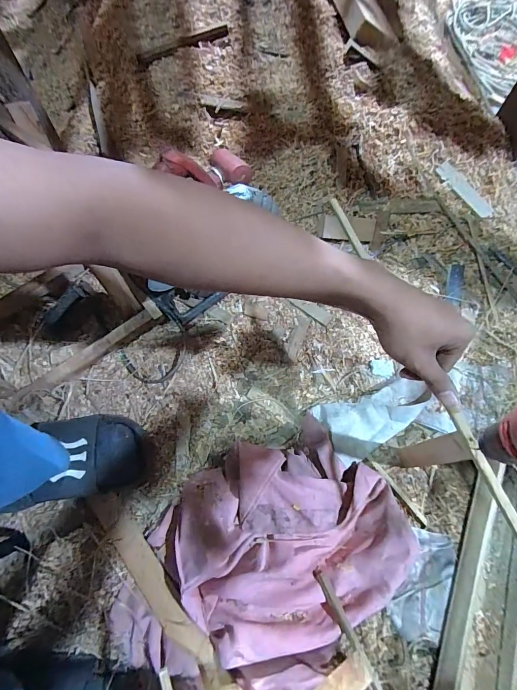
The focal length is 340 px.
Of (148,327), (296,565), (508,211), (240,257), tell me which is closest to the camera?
(240,257)

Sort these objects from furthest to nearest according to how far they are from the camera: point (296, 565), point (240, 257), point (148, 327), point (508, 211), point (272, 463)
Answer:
point (508, 211), point (148, 327), point (272, 463), point (296, 565), point (240, 257)

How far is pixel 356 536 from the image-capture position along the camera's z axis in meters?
0.457

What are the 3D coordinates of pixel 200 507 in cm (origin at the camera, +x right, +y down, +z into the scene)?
(-7.7, 21.7, 45.8)

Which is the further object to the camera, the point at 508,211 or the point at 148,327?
the point at 508,211

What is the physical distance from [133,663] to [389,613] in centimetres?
32.4

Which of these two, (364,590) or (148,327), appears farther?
(148,327)

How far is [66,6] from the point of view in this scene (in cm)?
103.4

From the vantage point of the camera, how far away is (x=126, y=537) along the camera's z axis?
0.477 meters

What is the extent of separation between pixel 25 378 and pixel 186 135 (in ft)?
1.758

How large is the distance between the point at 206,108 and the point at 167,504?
728mm

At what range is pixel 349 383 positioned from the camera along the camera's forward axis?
0.549 metres

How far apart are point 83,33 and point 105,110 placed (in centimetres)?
49.4

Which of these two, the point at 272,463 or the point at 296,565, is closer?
the point at 296,565

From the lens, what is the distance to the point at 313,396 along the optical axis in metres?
0.545

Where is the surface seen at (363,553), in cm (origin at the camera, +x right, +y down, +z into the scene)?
(13.4, 26.5, 43.5)

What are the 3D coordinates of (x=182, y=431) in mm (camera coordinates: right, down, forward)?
(-116, 130, 519)

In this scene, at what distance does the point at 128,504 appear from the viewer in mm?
496

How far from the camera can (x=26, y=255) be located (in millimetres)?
206

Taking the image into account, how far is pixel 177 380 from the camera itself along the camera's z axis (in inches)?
22.13

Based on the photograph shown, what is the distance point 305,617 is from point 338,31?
1125 mm

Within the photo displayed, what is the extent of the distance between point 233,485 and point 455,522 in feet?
1.011

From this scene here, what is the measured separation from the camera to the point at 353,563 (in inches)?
17.09
